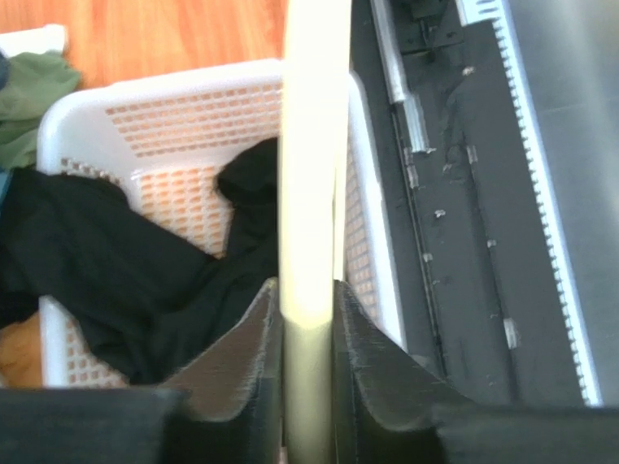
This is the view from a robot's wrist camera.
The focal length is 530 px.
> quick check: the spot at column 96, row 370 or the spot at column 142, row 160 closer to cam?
the spot at column 96, row 370
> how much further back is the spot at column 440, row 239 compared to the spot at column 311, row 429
~39.0 centimetres
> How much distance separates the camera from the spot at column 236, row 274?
~45.0 centimetres
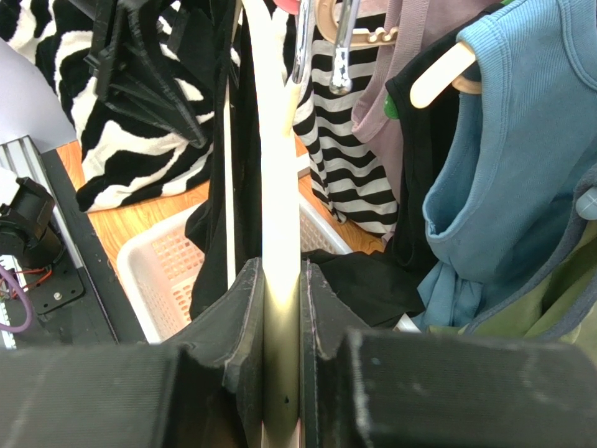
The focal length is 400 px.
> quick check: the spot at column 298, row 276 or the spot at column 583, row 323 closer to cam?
the spot at column 298, row 276
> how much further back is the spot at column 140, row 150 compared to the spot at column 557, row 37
~39.8 centimetres
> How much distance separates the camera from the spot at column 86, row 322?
~56.0 centimetres
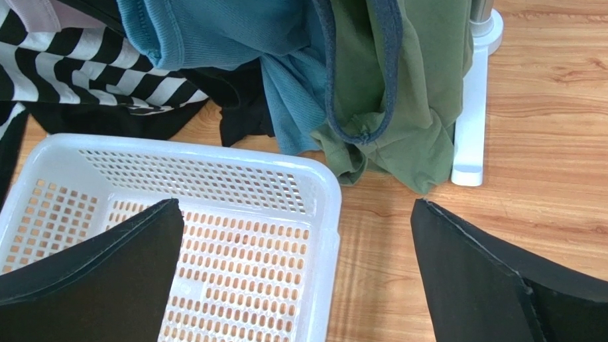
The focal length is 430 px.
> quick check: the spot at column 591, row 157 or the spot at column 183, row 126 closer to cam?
the spot at column 591, row 157
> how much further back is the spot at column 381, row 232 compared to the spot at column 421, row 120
~7.1 centimetres
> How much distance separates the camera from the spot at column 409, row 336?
~41.7 centimetres
